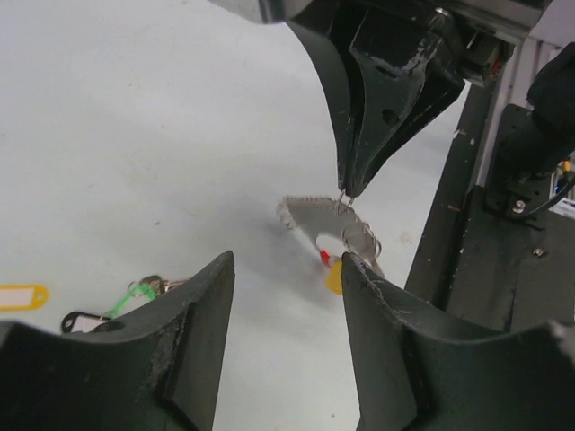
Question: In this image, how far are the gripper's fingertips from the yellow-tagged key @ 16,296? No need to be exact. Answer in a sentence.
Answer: That's about 29cm.

